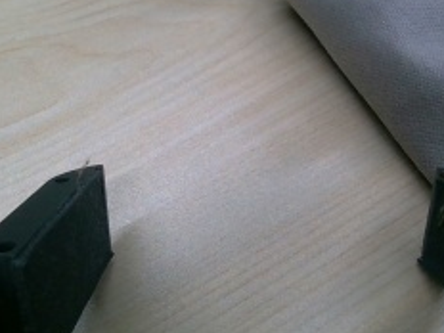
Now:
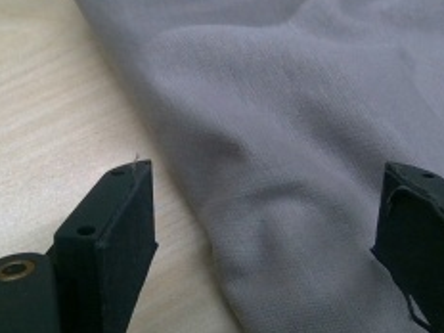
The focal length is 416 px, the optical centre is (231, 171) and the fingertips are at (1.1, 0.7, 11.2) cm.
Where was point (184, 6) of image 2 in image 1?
out of view
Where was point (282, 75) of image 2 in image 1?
out of view
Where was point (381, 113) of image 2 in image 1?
out of view
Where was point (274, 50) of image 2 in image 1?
out of view
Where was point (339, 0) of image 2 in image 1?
out of view
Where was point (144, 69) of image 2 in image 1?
[390, 37]
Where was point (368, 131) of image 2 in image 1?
out of view
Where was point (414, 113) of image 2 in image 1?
out of view
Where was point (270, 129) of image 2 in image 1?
out of view
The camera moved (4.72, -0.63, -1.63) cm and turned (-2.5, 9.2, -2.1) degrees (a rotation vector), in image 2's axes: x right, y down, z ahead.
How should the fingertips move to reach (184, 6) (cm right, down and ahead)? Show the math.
In image 1: out of view, so can't triangulate
Depth by eye ≈ 13.5 cm
Right of the camera = (x - centre x) × depth / focal length = (184 - 231) × 13.5 / 416 = -1.5 cm
Down from the camera = (y - centre y) × depth / focal length = (6 - 171) × 13.5 / 416 = -5.4 cm
Offset = (right, down, depth) - fingertips = (-1.5, -5.4, 13.5) - (1.1, 0.7, 11.2) = (-2.6, -6.1, 2.3) cm
Would closing now pinch that exact spot? no
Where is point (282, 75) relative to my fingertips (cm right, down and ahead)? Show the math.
In image 1: out of view, so can't triangulate
Depth by eye ≈ 12.1 cm
Right of the camera = (x - centre x) × depth / focal length = (282 - 231) × 12.1 / 416 = 1.5 cm
Down from the camera = (y - centre y) × depth / focal length = (75 - 171) × 12.1 / 416 = -2.8 cm
Offset = (right, down, depth) - fingertips = (1.5, -2.8, 12.1) - (1.1, 0.7, 11.2) = (0.4, -3.5, 0.9) cm
Would closing now pinch that exact spot? no
